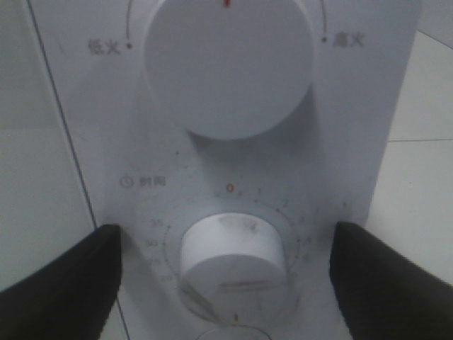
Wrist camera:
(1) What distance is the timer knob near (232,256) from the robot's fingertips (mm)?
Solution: 8
